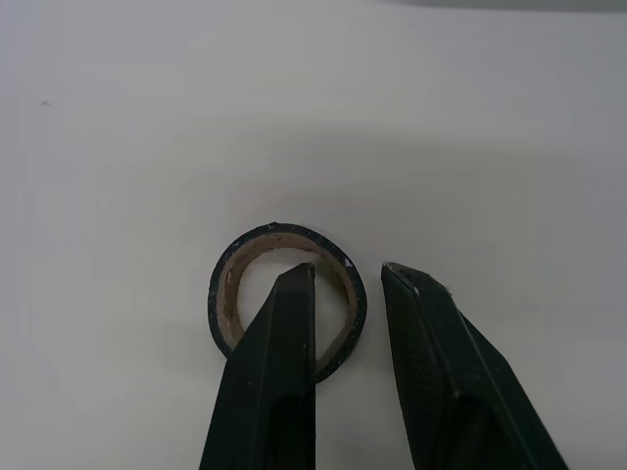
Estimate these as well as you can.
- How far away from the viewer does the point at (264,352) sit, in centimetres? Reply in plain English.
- The point at (264,352) lies at roughly 6.6 centimetres from the camera.
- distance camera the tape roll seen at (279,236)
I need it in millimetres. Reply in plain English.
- Relative to the camera, the tape roll seen at (279,236) sits at a depth of 106 millimetres.
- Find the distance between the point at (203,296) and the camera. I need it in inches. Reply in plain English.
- The point at (203,296) lies at roughly 4.3 inches from the camera.
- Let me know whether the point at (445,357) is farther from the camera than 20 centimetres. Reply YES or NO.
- NO
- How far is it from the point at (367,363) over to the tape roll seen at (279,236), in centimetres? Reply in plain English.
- Measured in 3D, the distance from the point at (367,363) to the tape roll seen at (279,236) is 4.0 centimetres.
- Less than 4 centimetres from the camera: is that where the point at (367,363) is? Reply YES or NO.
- NO
